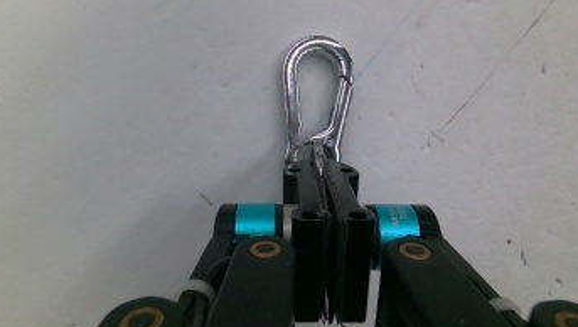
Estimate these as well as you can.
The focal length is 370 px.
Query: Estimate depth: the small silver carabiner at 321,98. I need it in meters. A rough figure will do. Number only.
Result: 0.12
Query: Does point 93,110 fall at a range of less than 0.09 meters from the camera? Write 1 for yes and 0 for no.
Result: 0
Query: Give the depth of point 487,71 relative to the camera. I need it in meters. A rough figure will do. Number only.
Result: 0.13
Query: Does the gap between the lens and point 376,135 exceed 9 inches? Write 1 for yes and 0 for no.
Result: 0
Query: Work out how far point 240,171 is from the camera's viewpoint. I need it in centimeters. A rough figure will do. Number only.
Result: 12
